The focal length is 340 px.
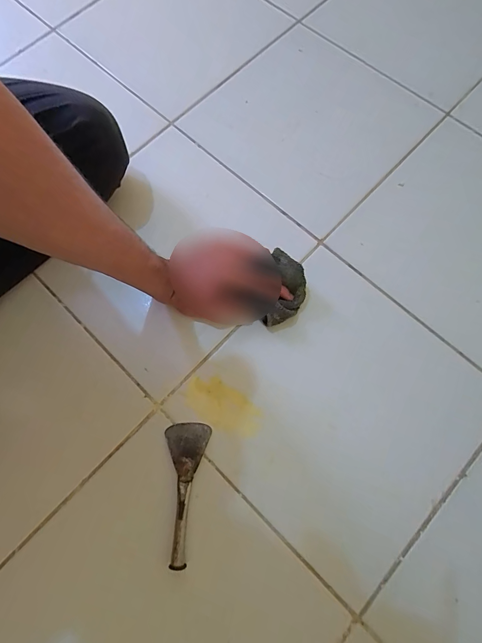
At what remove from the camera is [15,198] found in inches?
7.78

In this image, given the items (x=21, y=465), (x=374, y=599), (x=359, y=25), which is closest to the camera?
(x=374, y=599)

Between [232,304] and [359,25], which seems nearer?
[232,304]

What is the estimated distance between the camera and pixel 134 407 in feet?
1.350

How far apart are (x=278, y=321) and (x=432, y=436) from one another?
0.217 metres

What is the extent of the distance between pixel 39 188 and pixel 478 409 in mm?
467

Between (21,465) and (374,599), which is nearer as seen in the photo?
(374,599)

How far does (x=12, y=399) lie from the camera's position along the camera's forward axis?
1.505 feet

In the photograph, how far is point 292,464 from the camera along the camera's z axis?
391mm

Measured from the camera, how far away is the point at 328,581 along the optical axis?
351mm

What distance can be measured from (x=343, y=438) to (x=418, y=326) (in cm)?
16.5

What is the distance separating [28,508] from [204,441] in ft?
0.780

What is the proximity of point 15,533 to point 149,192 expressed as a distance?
448 millimetres

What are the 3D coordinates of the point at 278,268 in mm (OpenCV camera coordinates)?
(44, -62, 401)

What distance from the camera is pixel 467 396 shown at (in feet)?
1.283

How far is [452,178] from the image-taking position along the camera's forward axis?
18.59 inches

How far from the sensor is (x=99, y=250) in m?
0.273

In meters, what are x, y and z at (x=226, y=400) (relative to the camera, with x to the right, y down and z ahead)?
(-0.017, 0.094, 0.406)

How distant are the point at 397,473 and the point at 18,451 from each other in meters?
0.468

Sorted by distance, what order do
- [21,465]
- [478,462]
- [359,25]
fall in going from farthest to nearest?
1. [359,25]
2. [21,465]
3. [478,462]

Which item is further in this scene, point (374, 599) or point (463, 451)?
point (463, 451)

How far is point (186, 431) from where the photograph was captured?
393mm

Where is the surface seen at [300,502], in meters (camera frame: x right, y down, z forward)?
(0.066, 0.200, 0.377)
